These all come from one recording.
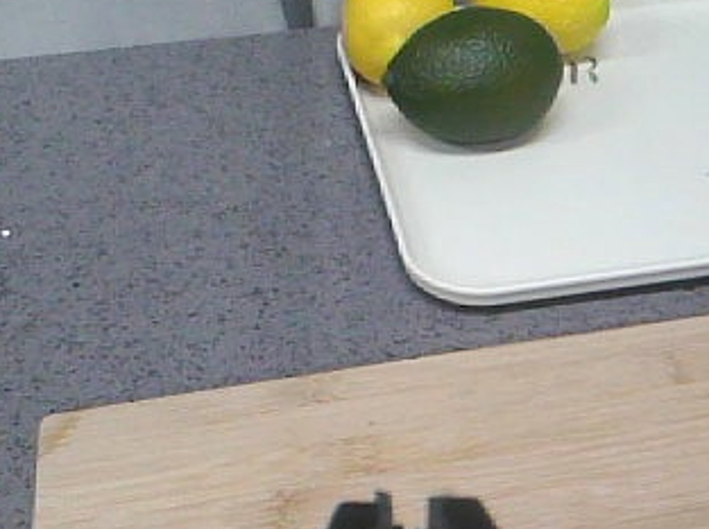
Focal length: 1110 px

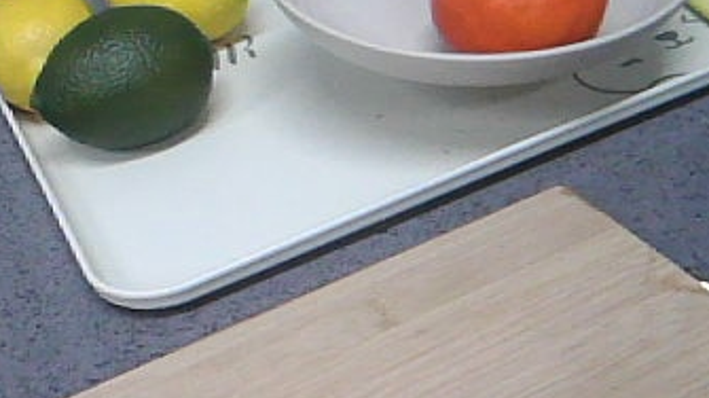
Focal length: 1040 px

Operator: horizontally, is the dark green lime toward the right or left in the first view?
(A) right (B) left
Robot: (A)
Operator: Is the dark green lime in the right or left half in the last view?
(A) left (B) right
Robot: (A)
